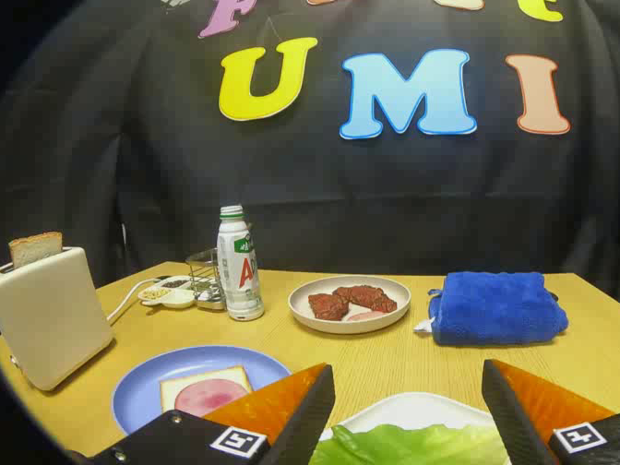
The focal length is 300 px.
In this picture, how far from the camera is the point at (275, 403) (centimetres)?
Approximately 10.4 centimetres.
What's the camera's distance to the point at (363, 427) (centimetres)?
Its depth is about 20.7 centimetres.
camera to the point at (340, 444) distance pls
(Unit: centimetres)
It's 17.3 centimetres away.
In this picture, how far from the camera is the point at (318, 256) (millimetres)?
Roughly 827 millimetres from the viewpoint.
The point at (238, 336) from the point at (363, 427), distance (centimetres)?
Just about 26.8 centimetres.
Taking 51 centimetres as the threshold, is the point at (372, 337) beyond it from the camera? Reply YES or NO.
NO
